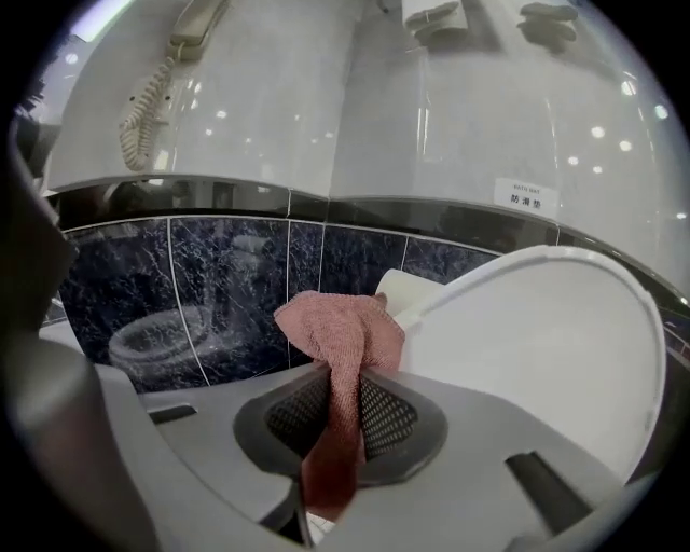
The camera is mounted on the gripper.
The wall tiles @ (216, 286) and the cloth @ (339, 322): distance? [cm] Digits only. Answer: 28
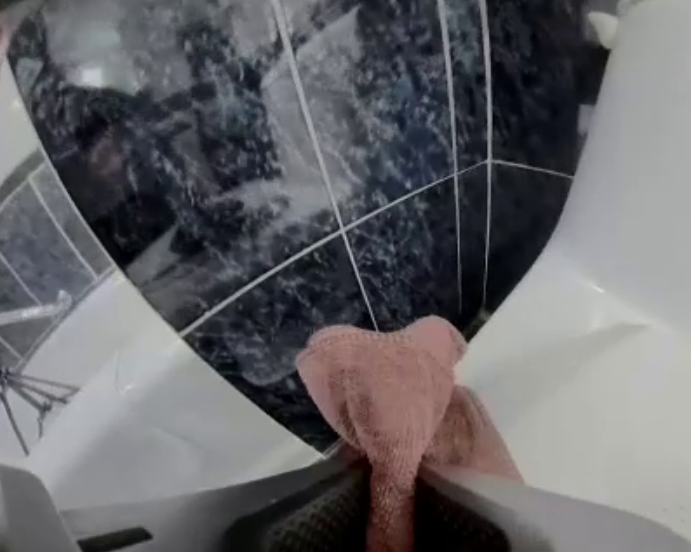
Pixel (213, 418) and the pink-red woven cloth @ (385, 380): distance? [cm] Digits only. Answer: 36
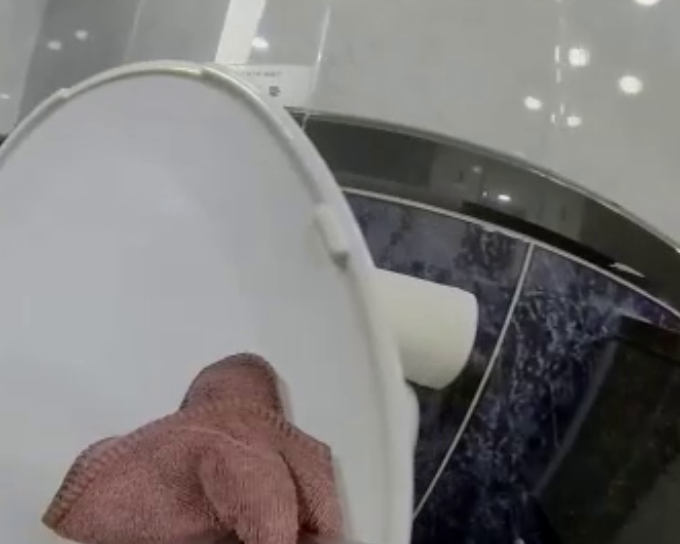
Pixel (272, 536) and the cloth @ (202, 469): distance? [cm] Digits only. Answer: 3
